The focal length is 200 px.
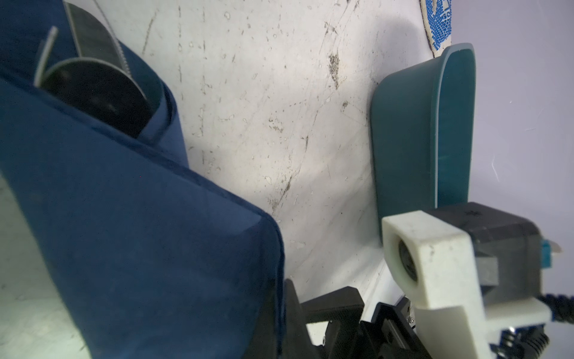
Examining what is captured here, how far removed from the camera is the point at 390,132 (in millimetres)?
208

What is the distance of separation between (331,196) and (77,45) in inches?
7.36

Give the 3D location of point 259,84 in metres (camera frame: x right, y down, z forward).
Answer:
(-0.015, -0.058, 0.135)

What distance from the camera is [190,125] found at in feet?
0.362

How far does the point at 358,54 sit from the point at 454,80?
0.511 feet

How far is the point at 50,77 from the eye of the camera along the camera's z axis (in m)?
0.069

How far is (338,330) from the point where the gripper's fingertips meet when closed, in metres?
0.078

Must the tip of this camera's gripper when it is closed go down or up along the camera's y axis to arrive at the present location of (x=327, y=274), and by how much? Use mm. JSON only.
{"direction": "down", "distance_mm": 43}

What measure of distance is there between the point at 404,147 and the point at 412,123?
0.022 m

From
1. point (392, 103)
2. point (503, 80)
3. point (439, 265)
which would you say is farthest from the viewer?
point (503, 80)

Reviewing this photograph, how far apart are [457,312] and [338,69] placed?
0.583 feet

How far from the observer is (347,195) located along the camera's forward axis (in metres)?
0.216

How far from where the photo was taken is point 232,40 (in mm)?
120

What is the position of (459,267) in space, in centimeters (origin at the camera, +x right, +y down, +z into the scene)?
(6.8, 3.2, 7.7)

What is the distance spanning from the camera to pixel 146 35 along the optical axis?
94mm

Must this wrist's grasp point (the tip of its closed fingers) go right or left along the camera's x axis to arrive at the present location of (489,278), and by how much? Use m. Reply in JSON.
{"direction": "right", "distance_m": 0.079}

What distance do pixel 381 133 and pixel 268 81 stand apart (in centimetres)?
14.2

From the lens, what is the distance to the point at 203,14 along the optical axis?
4.28 inches

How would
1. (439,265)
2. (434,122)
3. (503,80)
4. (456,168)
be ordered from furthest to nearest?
(503,80) > (456,168) > (434,122) > (439,265)

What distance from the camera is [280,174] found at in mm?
154

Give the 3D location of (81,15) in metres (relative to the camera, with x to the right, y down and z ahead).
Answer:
(-0.077, -0.058, 0.078)

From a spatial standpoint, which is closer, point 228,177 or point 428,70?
point 228,177

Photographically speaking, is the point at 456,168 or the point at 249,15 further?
the point at 456,168

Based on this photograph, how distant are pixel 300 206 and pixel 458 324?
11.1 cm

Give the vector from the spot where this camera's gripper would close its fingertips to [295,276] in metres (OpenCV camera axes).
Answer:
(0.013, 0.031, 0.083)

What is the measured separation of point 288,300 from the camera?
7.8 centimetres

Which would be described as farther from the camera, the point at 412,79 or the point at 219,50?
the point at 412,79
